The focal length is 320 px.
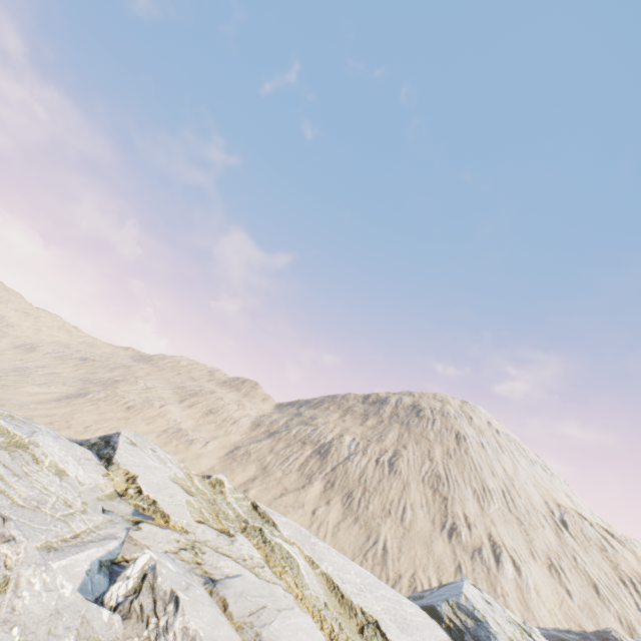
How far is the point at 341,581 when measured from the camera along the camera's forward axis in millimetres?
15547

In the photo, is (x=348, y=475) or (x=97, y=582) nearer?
(x=97, y=582)

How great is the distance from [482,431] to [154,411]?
255 feet

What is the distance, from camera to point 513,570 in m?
42.2

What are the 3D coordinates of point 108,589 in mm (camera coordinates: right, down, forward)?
(-4887, 6204, 7395)

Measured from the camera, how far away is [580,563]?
4756 centimetres

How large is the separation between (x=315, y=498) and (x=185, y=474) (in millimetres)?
40328

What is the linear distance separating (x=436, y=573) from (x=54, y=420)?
65.0 meters

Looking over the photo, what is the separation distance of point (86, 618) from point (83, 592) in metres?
3.07

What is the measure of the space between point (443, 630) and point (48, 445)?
71.3ft

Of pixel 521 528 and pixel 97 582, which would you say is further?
pixel 521 528

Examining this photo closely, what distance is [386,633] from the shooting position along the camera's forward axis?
46.2 ft

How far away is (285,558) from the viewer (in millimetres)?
15016

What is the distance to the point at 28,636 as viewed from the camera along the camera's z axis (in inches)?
205

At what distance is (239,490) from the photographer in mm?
50594

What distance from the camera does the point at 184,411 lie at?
79625 millimetres

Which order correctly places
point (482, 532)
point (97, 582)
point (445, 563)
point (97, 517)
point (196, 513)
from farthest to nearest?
point (482, 532) → point (445, 563) → point (196, 513) → point (97, 517) → point (97, 582)

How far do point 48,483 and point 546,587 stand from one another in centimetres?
5747

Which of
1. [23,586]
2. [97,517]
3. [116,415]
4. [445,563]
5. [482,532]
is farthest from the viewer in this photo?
[116,415]

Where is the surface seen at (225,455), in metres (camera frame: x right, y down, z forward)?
(-18.65, 26.55, 63.16)

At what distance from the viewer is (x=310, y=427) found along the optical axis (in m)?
75.7

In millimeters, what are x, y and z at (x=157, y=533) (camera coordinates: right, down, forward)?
(-6042, 7901, 11898)

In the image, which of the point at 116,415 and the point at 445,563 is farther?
the point at 116,415
